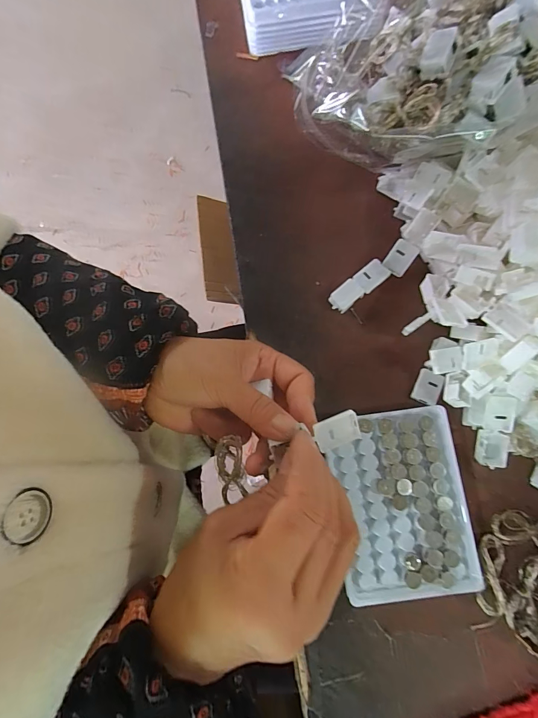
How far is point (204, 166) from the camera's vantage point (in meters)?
1.145

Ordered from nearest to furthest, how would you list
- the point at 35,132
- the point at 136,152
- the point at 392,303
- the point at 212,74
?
the point at 392,303 < the point at 212,74 < the point at 136,152 < the point at 35,132

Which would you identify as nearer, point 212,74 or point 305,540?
point 305,540

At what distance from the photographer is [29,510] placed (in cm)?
17.0

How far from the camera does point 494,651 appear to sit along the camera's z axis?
0.262 metres

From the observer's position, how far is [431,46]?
247 mm

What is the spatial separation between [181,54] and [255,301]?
58.10 inches

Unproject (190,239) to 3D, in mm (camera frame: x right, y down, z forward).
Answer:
(-243, -370, 1116)

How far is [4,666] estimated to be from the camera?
0.455 feet

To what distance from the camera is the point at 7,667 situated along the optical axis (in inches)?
5.49

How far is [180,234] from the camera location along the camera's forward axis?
1118 mm

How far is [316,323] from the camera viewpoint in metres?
0.309

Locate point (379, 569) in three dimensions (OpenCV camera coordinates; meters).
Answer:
(0.080, 0.153, 0.262)

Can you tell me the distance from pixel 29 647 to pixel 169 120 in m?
1.422

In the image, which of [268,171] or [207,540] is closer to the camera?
[207,540]

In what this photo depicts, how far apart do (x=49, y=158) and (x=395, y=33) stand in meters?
1.350

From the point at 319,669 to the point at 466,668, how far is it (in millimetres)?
106

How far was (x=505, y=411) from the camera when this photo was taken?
0.883 ft

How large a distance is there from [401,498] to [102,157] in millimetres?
1365

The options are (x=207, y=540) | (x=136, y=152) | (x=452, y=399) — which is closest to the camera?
(x=207, y=540)

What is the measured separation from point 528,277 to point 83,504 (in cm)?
30.7

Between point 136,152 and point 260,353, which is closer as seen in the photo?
point 260,353

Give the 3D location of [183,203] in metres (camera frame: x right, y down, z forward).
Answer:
(-0.270, -0.489, 1.134)
